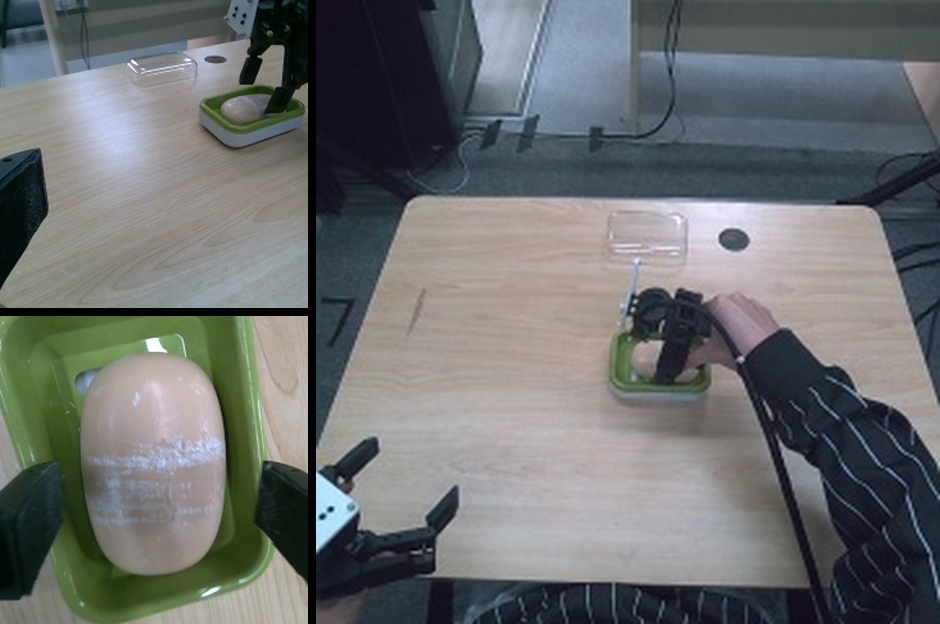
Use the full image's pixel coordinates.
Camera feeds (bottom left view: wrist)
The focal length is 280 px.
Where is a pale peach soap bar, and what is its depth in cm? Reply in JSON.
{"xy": [154, 462], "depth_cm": 8.6}
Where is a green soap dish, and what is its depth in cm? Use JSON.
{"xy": [9, 400], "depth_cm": 9.2}
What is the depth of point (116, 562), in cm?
11.4
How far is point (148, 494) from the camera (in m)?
0.101
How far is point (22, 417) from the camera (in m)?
0.095
